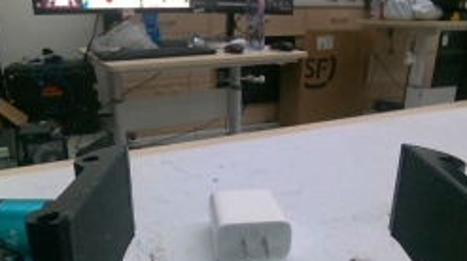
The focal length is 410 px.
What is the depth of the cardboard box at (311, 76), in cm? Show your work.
True size ≈ 58.8 cm
Edges: (282, 76), (365, 76)
Apparent size = 365 - 282 = 83 px
Depth = focal length * true size / apparent size = 410 * 58.8 / 83 = 290.5 cm
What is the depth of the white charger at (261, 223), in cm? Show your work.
True size ≈ 4.6 cm
Edges: (213, 227), (288, 222)
Apparent size = sqrt((288 - 213)^2 + (227 - 222)^2) = 75 px
Depth = focal length * true size / apparent size = 410 * 4.6 / 75 = 25.1 cm
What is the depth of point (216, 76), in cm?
249.7
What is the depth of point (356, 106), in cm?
291.6
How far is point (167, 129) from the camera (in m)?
2.242
